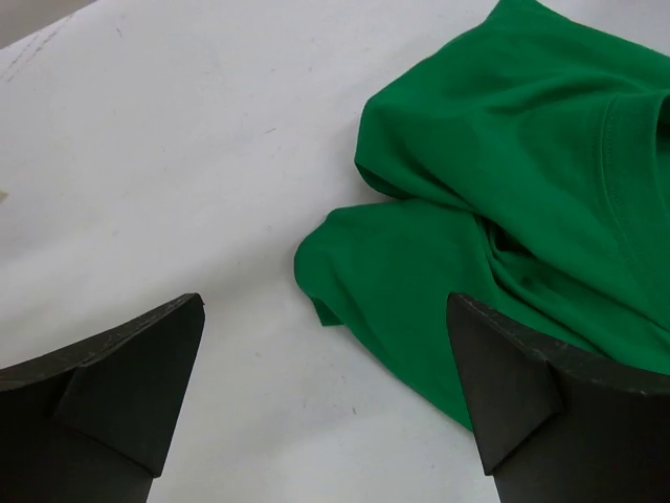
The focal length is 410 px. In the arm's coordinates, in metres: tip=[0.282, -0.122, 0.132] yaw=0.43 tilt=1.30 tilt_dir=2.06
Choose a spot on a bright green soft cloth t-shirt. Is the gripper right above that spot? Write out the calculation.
Bright green soft cloth t-shirt: at (517, 149)
Where the gripper would land: (368, 357)
Gap right in the picture: about 0.090 m
Gap up in the picture: about 0.085 m
Picture right, in the arm's axes = (cos(yaw), sin(yaw)) = (cos(0.43), sin(0.43)) = (0.909, 0.417)
Picture up, in the arm's axes = (-sin(yaw), cos(yaw)) = (-0.417, 0.909)
Move = gap right * picture right + gap up * picture up = 0.090 * (0.909, 0.417) + 0.085 * (-0.417, 0.909) = (0.046, 0.115) m
Goal = tip + move = (0.282, -0.122) + (0.046, 0.115) = (0.328, -0.007) m
Length of the move = sqrt(0.046^2 + 0.115^2) = 0.124 m
Lined up (within 0.02 m)? 0.124 >= 0.02, so no
